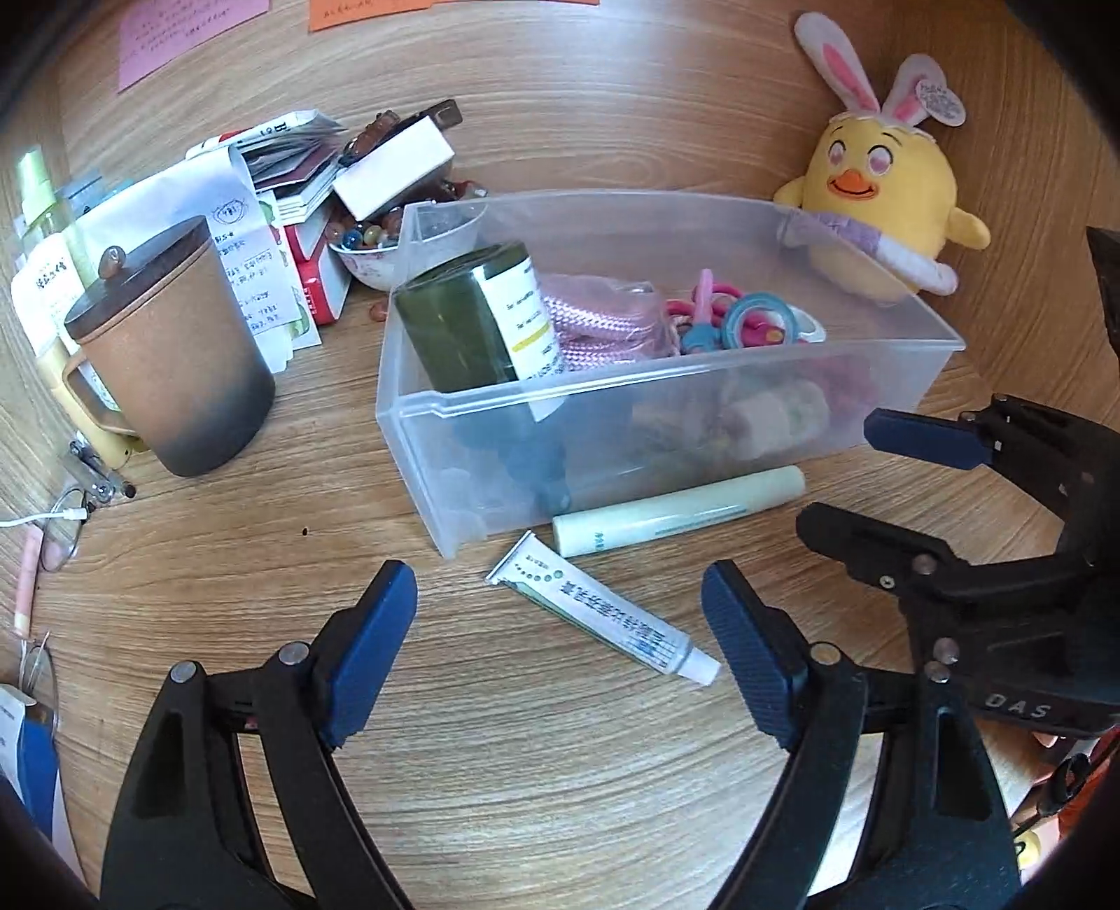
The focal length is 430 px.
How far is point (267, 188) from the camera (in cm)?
15.2
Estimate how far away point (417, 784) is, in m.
0.100
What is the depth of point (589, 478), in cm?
14.3
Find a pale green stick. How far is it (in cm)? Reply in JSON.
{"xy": [676, 515], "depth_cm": 15.1}
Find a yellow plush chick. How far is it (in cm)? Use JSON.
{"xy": [876, 183], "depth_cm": 21.1}
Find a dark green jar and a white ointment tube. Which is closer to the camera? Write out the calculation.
Dark green jar: pixel (477, 323), depth ≈ 10.3 cm
White ointment tube: pixel (606, 620), depth ≈ 12.7 cm
Compare the depths: 10.3 < 12.7
Answer: dark green jar
